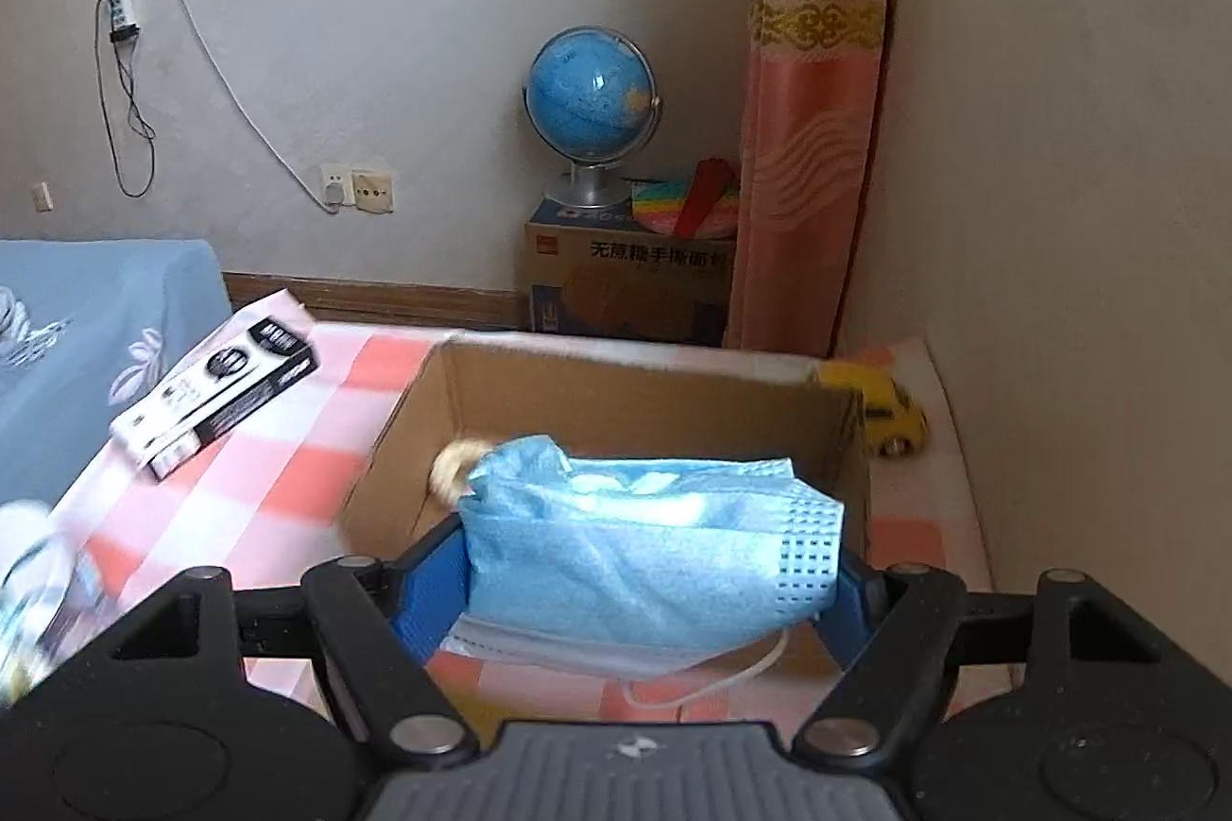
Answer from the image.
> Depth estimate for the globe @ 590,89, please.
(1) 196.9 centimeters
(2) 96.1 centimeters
2
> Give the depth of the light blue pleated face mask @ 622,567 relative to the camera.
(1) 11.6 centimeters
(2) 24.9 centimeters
1
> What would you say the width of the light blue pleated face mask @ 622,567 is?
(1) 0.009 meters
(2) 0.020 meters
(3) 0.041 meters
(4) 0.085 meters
3
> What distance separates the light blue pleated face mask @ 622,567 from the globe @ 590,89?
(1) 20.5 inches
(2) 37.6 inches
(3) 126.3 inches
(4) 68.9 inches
2
